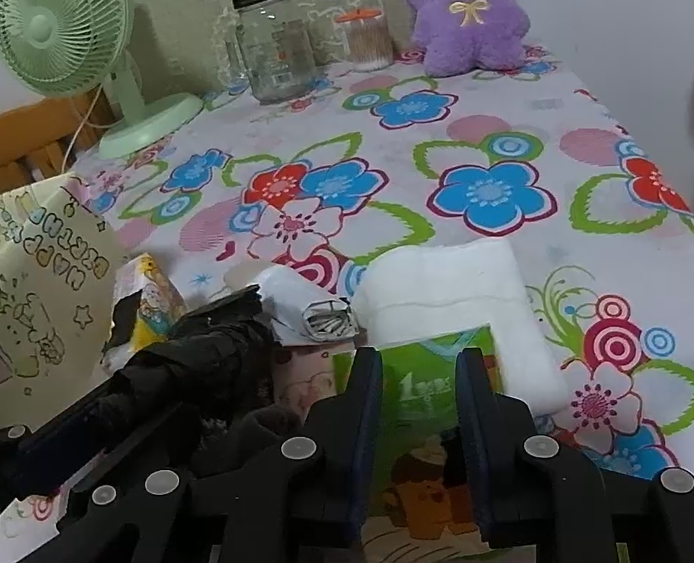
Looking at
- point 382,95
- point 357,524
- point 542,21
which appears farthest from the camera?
point 542,21

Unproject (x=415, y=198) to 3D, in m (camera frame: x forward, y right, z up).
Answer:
(0.285, 0.044, 0.054)

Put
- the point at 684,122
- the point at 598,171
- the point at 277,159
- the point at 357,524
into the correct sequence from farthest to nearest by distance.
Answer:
1. the point at 684,122
2. the point at 277,159
3. the point at 598,171
4. the point at 357,524

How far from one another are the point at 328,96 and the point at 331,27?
172 mm

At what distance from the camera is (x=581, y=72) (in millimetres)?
551

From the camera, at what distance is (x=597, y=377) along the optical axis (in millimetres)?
160

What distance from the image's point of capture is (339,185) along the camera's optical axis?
0.32 metres

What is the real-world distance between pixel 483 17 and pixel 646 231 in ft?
1.09

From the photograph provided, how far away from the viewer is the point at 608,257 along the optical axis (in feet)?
0.67

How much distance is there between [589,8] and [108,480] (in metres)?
0.71

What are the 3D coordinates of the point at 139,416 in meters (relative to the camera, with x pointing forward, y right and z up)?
(0.127, -0.067, -0.043)

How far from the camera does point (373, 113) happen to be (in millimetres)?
411

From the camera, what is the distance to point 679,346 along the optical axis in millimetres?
155

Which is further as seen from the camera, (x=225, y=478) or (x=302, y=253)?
(x=302, y=253)

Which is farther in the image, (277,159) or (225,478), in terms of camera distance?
(277,159)

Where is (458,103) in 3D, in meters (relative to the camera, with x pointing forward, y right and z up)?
(0.387, 0.102, 0.168)

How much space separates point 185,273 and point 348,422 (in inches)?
8.95

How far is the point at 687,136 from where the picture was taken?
578 mm

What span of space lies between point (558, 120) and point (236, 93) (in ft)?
1.53

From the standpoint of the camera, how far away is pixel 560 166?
27.4 cm

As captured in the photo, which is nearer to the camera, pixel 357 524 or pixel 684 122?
pixel 357 524

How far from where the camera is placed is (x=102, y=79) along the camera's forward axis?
0.46 metres

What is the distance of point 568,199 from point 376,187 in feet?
0.43
